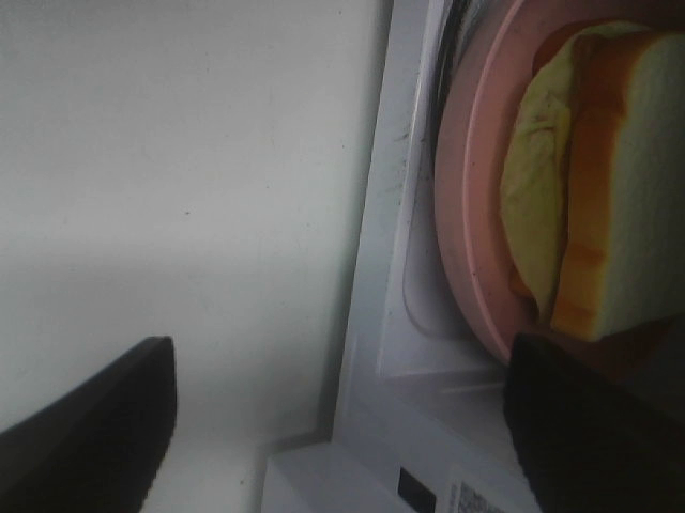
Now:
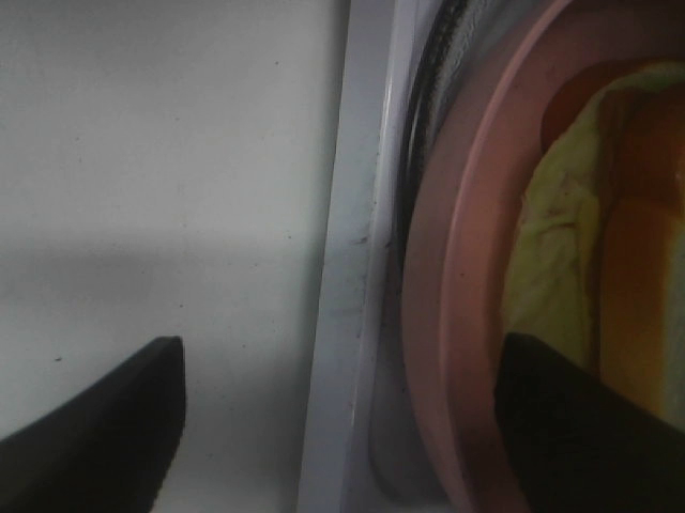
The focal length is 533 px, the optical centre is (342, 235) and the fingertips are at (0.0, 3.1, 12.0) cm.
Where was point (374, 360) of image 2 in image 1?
[409, 223]
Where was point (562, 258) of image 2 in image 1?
[544, 152]
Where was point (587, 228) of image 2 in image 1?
[561, 130]
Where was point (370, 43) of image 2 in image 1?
out of view
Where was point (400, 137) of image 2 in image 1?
[434, 63]
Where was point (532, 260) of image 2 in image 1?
[523, 152]
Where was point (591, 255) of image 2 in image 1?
[564, 150]
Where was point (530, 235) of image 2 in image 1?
[522, 134]
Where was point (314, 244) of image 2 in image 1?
[363, 149]
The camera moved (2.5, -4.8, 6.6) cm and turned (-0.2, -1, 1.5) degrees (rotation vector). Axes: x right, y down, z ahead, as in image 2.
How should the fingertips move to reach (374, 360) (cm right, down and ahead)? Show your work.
Same point in image 1: (409, 223)
Lens distortion: small
With the camera's turn undone = (409, 223) rotated by (0.2, 1, -1.5) degrees = (418, 219)
Shift in y = 219 - 360 = -141 px
Pixels from centre = 219 - 235 = -16 px
Depth = (focal length · move down - pixels from centre · move ahead) / shift = (533 · (-4.8) - (-16) · 6.6) / (-141) = (-2558.4 - (-105.6)) / (-141) = -2452.8 / (-141) = 17.4 cm
Right of the camera = (x - centre x) · depth / focal length = (374 - 342) · 17.4 / 533 = 1.0 cm
Down from the camera = (y - centre y) · depth / focal length = (360 - 235) · 17.4 / 533 = 4.1 cm
From the fingertips = (right, down, depth) - fingertips = (1.0, 4.1, 17.4) - (0.0, 3.1, 12.0) = (1.0, 1.0, 5.4) cm
Between the fingers? no
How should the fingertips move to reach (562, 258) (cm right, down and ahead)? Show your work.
Same point in image 1: (544, 152)
Lens distortion: small
With the camera's turn undone = (544, 152) rotated by (0.2, 1, -1.5) degrees = (553, 144)
Shift in y = 144 - 258 = -114 px
Pixels from centre = 144 - 235 = -91 px
Depth = (focal length · move down - pixels from centre · move ahead) / shift = (533 · (-4.8) - (-91) · 6.6) / (-114) = (-2558.4 - (-600.6)) / (-114) = -1957.8 / (-114) = 17.2 cm
Right of the camera = (x - centre x) · depth / focal length = (562 - 342) · 17.2 / 533 = 7.1 cm
Down from the camera = (y - centre y) · depth / focal length = (258 - 235) · 17.2 / 533 = 0.7 cm
From the fingertips = (right, down, depth) - fingertips = (7.1, 0.7, 17.2) - (0.0, 3.1, 12.0) = (7.1, -2.4, 5.2) cm
Between the fingers? no
